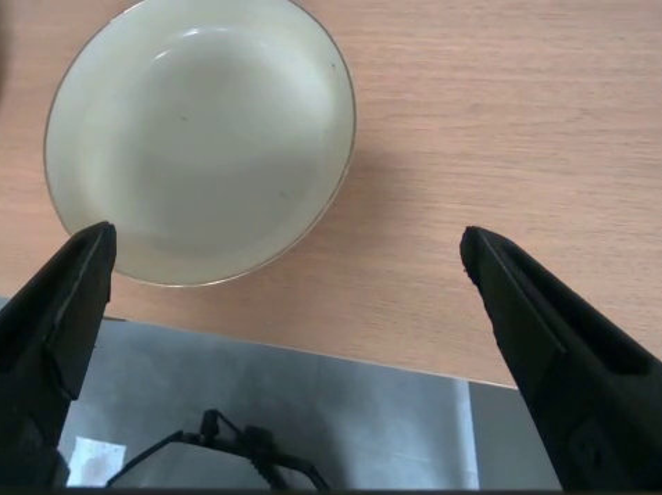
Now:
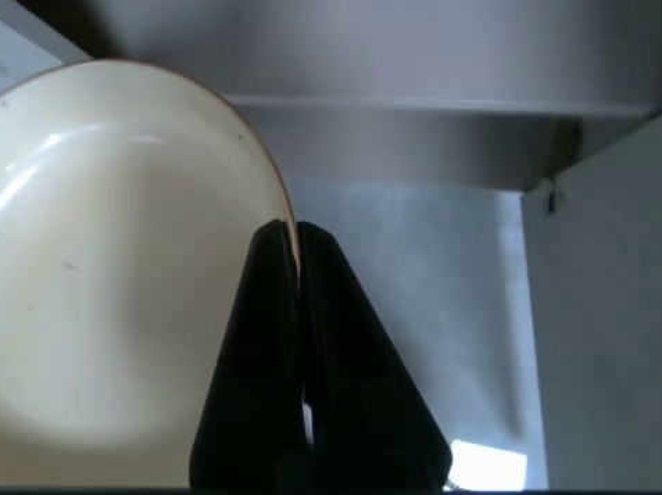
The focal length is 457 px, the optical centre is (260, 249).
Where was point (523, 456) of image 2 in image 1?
out of view
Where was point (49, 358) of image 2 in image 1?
out of view
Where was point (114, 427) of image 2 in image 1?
out of view
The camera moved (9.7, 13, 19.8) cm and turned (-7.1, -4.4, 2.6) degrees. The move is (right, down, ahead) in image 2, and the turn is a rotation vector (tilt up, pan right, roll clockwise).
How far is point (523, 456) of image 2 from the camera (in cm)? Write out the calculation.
Match in image 1: out of view, so can't triangulate
Depth ≈ 63.2 cm
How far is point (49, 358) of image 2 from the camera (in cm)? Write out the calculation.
Match in image 1: out of view, so can't triangulate
Depth ≈ 16.5 cm
